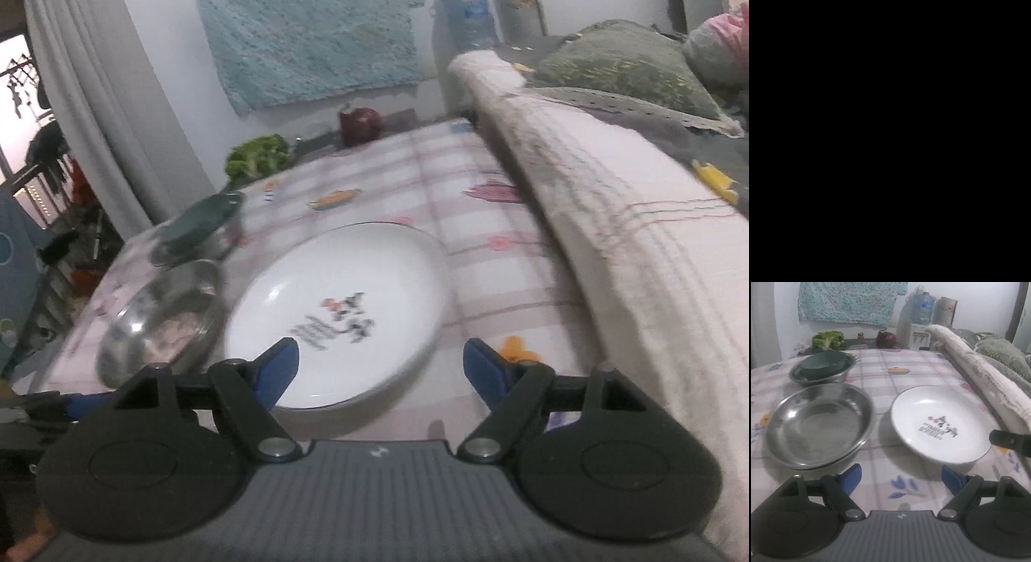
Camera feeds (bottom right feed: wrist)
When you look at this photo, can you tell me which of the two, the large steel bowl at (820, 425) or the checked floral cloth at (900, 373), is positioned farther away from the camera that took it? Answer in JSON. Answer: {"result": "checked floral cloth"}
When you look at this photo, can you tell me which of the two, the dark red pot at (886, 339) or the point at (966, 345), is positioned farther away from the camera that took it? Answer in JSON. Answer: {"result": "dark red pot at (886, 339)"}
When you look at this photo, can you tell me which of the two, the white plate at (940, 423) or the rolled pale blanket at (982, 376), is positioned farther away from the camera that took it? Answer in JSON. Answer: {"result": "rolled pale blanket"}
